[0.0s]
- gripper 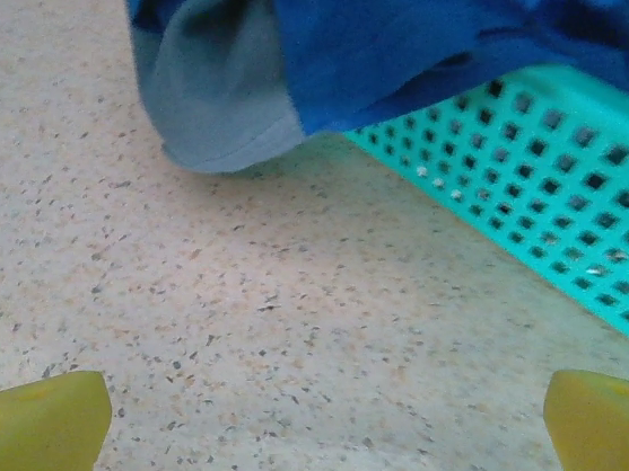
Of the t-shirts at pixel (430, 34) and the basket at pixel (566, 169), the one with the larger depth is the basket.
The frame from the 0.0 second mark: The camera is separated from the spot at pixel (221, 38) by 0.15 m.
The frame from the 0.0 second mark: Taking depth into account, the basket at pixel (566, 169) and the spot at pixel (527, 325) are 0.07 m apart.
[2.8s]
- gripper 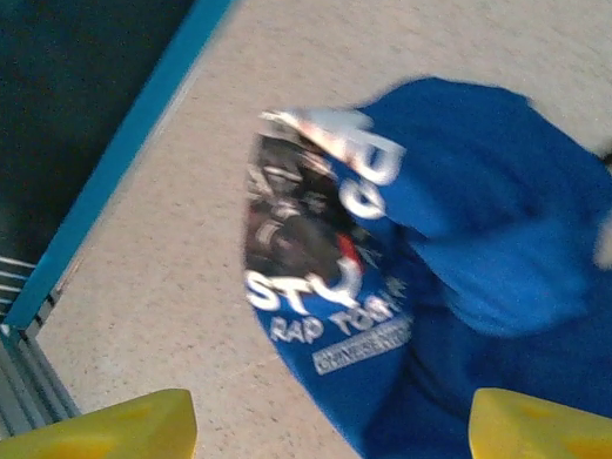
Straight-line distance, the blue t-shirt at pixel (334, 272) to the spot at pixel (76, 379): 0.35 m.
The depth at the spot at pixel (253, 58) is 0.49 m.
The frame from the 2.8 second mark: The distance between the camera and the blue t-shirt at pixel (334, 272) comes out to 0.28 m.
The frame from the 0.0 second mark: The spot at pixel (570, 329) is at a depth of 0.19 m.
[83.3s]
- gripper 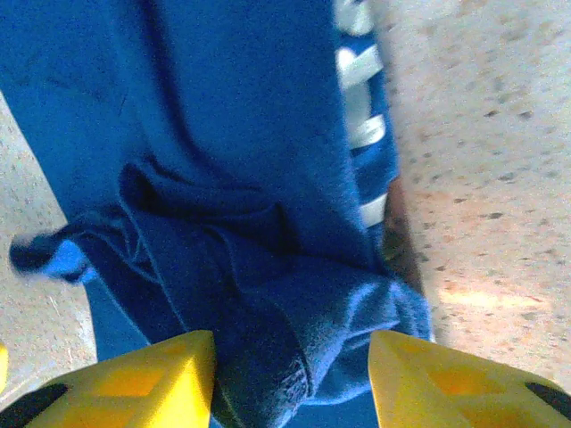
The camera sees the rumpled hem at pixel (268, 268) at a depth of 0.12 m.
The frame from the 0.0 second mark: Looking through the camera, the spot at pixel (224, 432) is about 0.16 m away.
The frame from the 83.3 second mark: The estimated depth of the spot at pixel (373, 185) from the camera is 0.11 m.
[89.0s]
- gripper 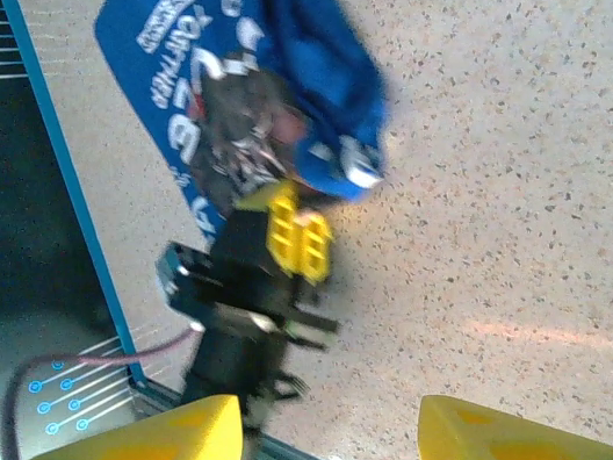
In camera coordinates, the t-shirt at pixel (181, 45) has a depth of 0.33 m.
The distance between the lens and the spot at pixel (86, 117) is 0.57 m.
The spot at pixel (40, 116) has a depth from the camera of 0.70 m.
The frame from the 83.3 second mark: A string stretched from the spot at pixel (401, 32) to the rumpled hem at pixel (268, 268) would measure 0.08 m.
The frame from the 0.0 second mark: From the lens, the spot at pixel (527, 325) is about 0.19 m away.
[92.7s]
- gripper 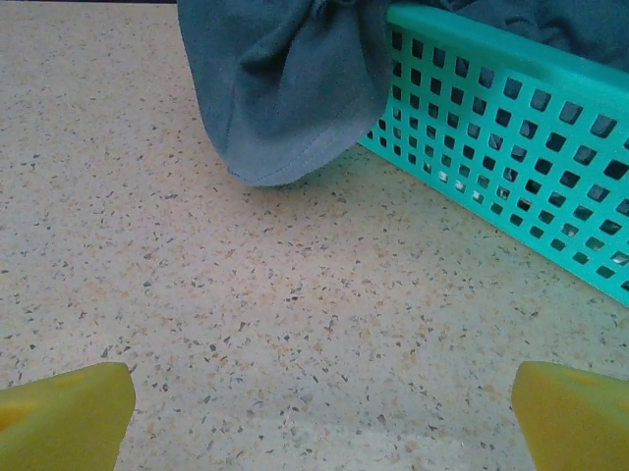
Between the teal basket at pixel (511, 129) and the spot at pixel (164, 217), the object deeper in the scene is the spot at pixel (164, 217).
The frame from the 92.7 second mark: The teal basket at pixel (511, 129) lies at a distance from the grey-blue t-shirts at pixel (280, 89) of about 0.09 m.
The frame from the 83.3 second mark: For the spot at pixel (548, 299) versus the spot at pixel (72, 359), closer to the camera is the spot at pixel (548, 299).
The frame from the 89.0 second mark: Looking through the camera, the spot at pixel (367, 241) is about 0.30 m away.
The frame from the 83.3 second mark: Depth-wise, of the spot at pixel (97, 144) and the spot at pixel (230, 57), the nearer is the spot at pixel (230, 57).
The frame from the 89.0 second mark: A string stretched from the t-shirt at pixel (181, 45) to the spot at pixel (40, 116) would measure 0.49 m.
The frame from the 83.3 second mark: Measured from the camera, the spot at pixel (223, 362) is 0.09 m away.
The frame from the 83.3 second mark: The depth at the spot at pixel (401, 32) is 0.10 m.
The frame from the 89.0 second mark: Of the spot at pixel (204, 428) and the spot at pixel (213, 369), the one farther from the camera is the spot at pixel (213, 369).
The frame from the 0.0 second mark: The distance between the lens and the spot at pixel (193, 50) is 0.15 m.
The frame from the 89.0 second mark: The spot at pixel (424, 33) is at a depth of 0.23 m.
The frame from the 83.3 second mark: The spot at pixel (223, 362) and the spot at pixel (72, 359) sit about 0.28 m from each other.
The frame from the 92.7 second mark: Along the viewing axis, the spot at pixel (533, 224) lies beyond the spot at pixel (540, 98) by 0.05 m.
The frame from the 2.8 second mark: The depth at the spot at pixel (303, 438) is 0.34 m.
